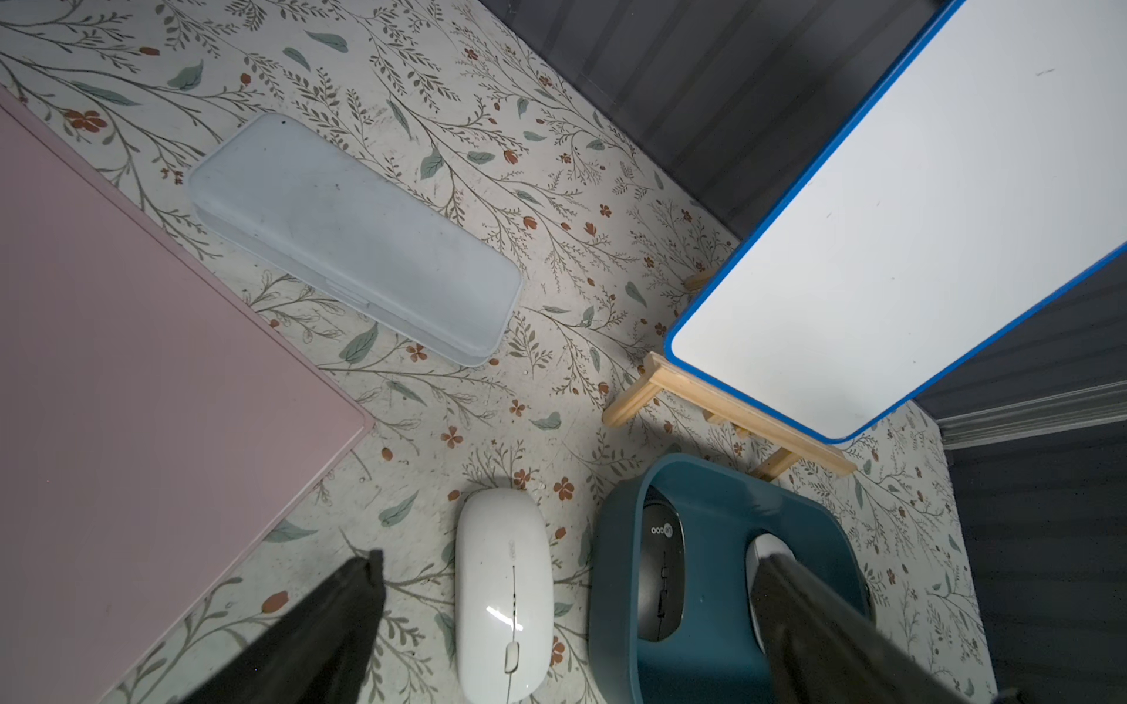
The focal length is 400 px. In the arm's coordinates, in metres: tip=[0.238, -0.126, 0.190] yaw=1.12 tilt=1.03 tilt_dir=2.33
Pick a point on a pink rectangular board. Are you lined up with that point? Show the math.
Pink rectangular board: pixel (174, 426)
Where the gripper would land, going straight down: (408, 568)
Gap right in the picture ≈ -0.128 m
Gap up in the picture ≈ 0.062 m
Picture right, in the arm's axes = (cos(yaw), sin(yaw)) = (cos(1.12), sin(1.12)) = (0.436, 0.900)
Picture up, in the arm's axes = (-sin(yaw), cos(yaw)) = (-0.900, 0.436)
Move = gap right · picture right + gap up · picture up = -0.128 · (0.436, 0.900) + 0.062 · (-0.900, 0.436) = (-0.112, -0.088) m
New position = tip + move = (0.238, -0.126) + (-0.112, -0.088) = (0.126, -0.214) m
Length of the move = √((-0.112)² + (-0.088)²) = 0.142 m
Lined up (within 0.02 m)? 0.142 ≥ 0.02, so no
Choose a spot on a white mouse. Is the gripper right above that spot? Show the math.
White mouse: pixel (502, 561)
Where the gripper would land, going straight down: (408, 568)
Gap right in the picture ≈ 0.046 m
Gap up in the picture ≈ 0.003 m
Picture right, in the arm's axes = (cos(yaw), sin(yaw)) = (cos(1.12), sin(1.12)) = (0.436, 0.900)
Picture up, in the arm's axes = (-sin(yaw), cos(yaw)) = (-0.900, 0.436)
Move = gap right · picture right + gap up · picture up = 0.046 · (0.436, 0.900) + 0.003 · (-0.900, 0.436) = (0.017, 0.043) m
New position = tip + move = (0.238, -0.126) + (0.017, 0.043) = (0.255, -0.083) m
Length of the move = √(0.017² + 0.043²) = 0.046 m
Lined up (within 0.02 m)? 0.046 ≥ 0.02, so no
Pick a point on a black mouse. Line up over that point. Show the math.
Black mouse: pixel (663, 538)
Where the gripper would land, going straight down: (408, 568)
Gap right in the picture ≈ 0.170 m
Gap up in the picture ≈ 0.018 m
Picture right, in the arm's axes = (cos(yaw), sin(yaw)) = (cos(1.12), sin(1.12)) = (0.436, 0.900)
Picture up, in the arm's axes = (-sin(yaw), cos(yaw)) = (-0.900, 0.436)
Move = gap right · picture right + gap up · picture up = 0.170 · (0.436, 0.900) + 0.018 · (-0.900, 0.436) = (0.058, 0.161) m
New position = tip + move = (0.238, -0.126) + (0.058, 0.161) = (0.296, 0.035) m
Length of the move = √(0.058² + 0.161²) = 0.171 m
Lined up before the move (within 0.02 m)? 0.171 ≥ 0.02, so no
